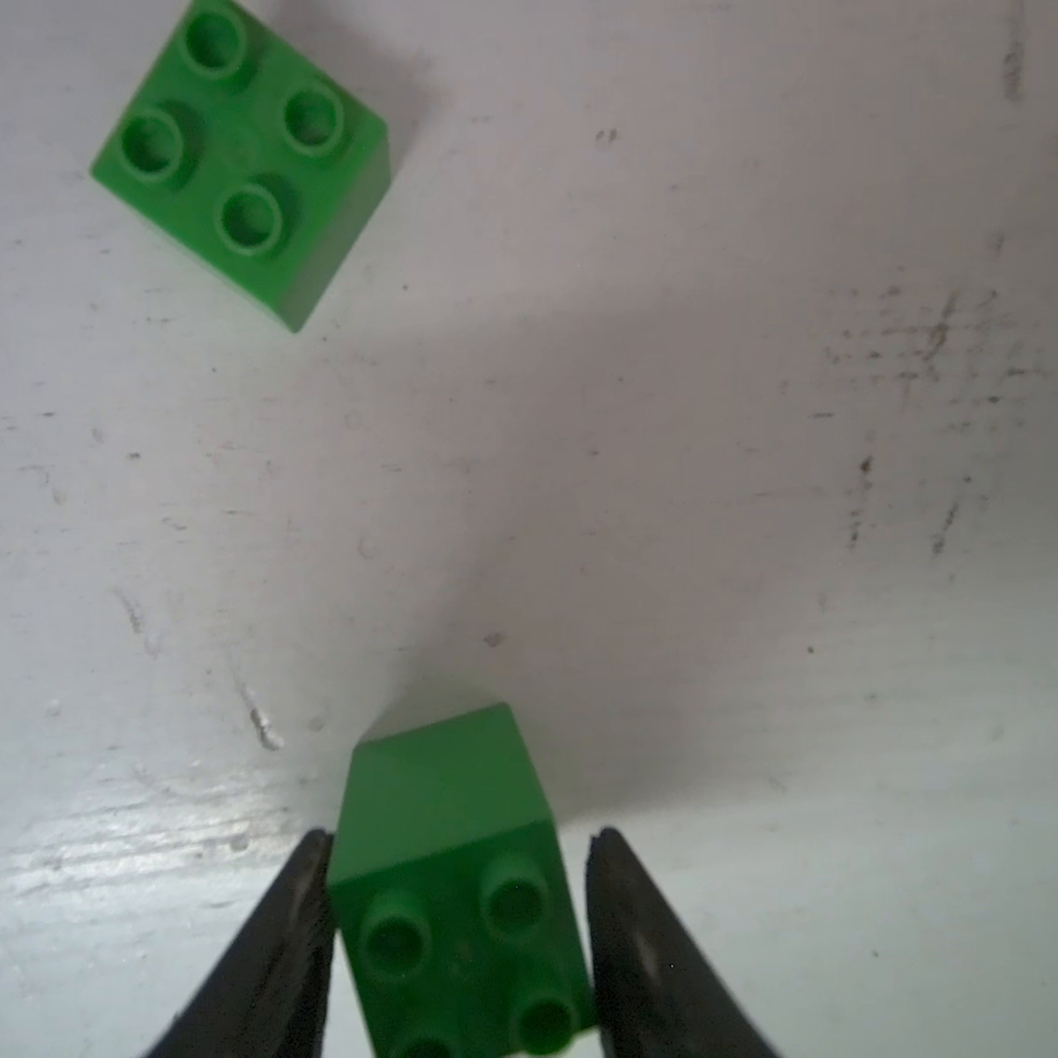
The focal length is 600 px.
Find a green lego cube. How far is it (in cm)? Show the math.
Pixel: (242, 152)
Edges: (184, 246), (319, 70)
Size in pixels = sqrt((319 - 184)^2 + (246 - 70)^2) = 222 px
Real size ≈ 3.2 cm
Distance = focal length * real size / size in pixels = 600 * 3.2 / 222 = 8.6 cm
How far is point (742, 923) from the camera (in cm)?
12.7
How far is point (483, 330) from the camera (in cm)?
11.1
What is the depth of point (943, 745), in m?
0.128
